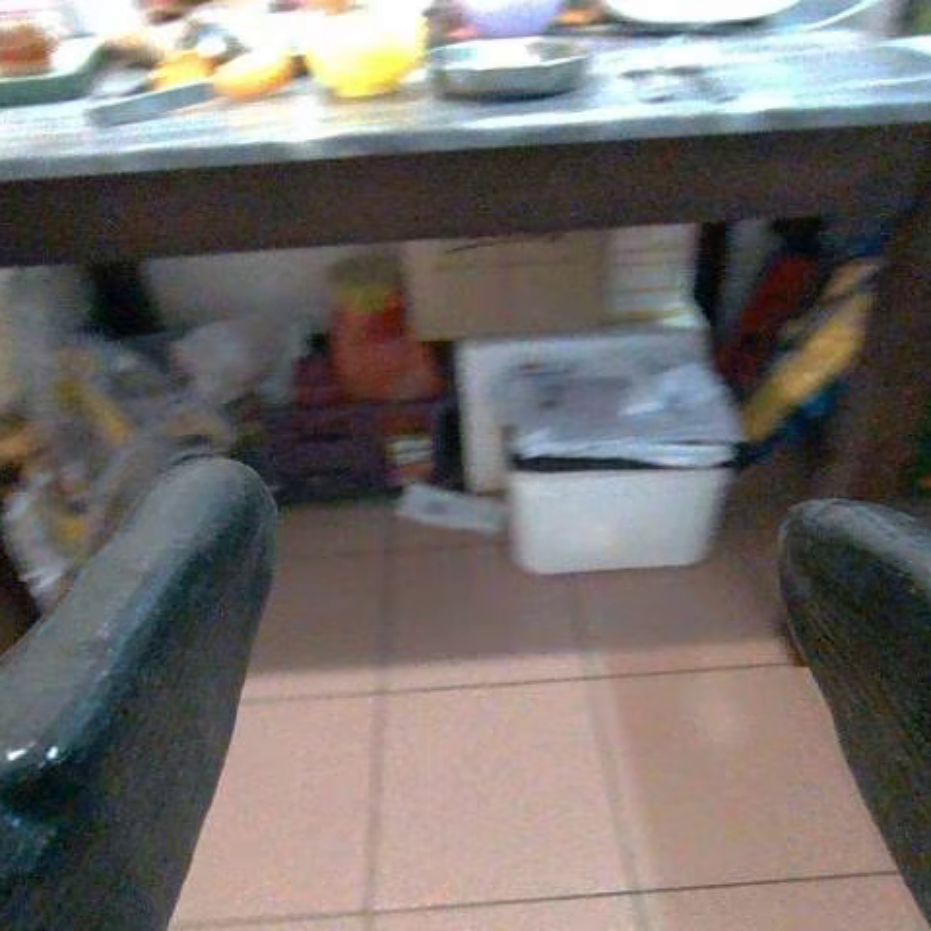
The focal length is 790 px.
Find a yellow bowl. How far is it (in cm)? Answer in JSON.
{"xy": [363, 49], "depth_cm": 64.7}
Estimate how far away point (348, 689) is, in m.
1.050
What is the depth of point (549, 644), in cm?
109.4
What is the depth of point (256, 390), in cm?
128.7
